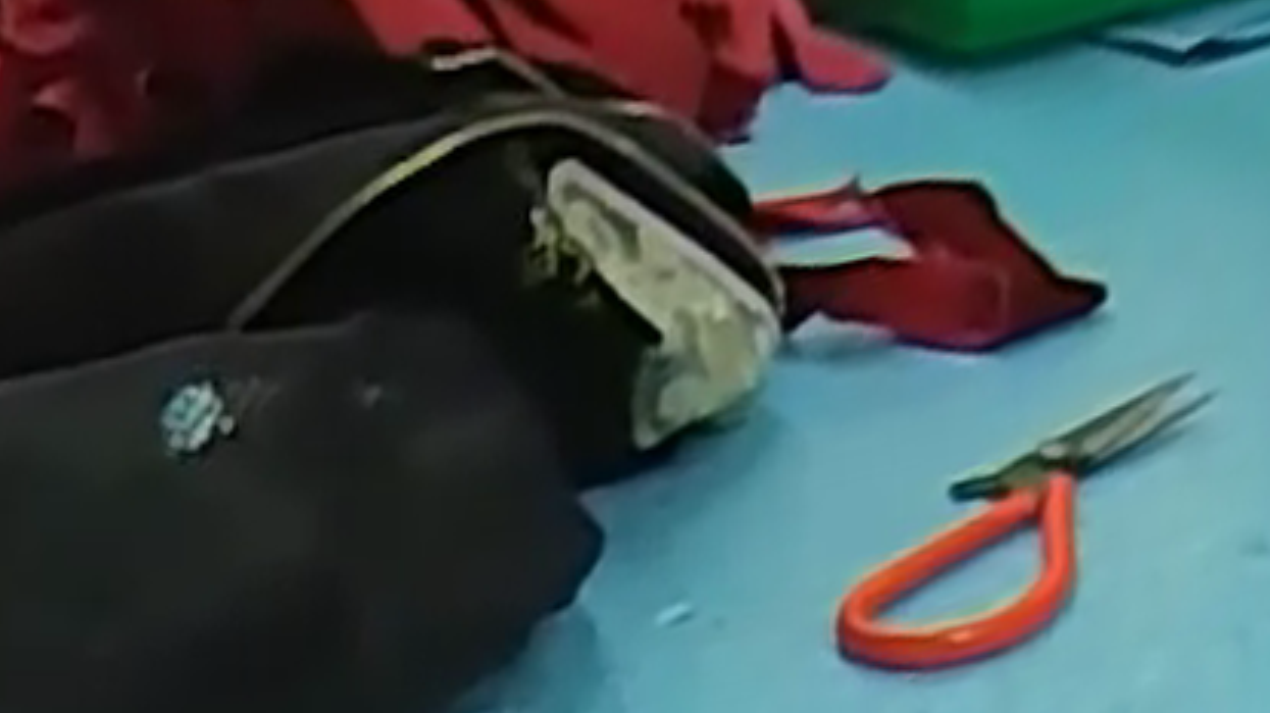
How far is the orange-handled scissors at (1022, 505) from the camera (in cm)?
63.5
